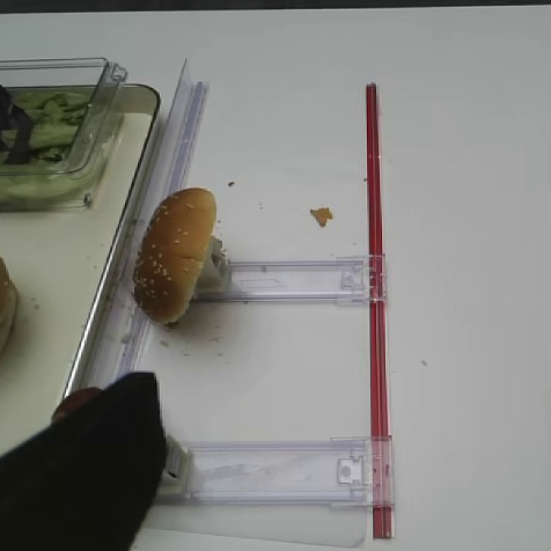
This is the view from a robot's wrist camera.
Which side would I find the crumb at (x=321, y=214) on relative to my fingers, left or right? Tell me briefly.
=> The crumb at (x=321, y=214)? left.
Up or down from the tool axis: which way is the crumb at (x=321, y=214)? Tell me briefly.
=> It's down.
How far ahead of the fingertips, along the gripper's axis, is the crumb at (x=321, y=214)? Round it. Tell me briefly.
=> Something like 33 centimetres.
